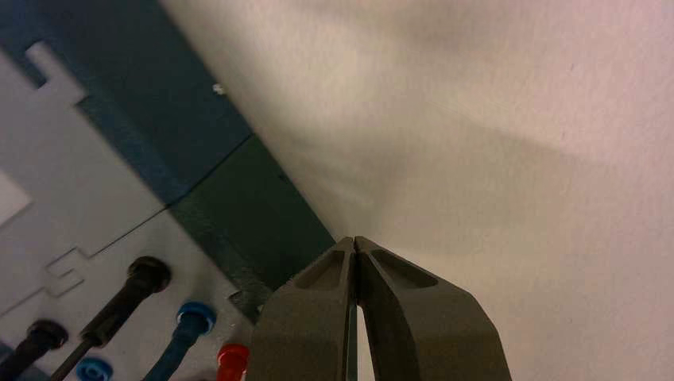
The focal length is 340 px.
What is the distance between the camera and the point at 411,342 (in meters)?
0.070

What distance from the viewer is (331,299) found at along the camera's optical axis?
0.270 ft

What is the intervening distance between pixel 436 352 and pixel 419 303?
0.039 feet

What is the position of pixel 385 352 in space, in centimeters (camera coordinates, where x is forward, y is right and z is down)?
(10.0, 1.6, 4.8)

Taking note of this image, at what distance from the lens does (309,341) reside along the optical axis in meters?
0.070

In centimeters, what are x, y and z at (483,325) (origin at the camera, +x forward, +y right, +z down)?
(7.1, 3.2, 2.8)

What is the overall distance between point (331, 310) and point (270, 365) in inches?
0.67

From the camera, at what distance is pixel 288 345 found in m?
0.070

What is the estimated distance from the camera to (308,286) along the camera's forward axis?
9.3 cm

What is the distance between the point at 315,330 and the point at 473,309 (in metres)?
0.035

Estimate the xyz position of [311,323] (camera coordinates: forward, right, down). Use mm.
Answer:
(73, -4, 28)

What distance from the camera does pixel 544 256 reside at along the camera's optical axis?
185 millimetres

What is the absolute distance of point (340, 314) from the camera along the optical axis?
0.249 ft

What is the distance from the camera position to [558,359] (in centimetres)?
21.3

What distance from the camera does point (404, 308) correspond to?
7.7cm
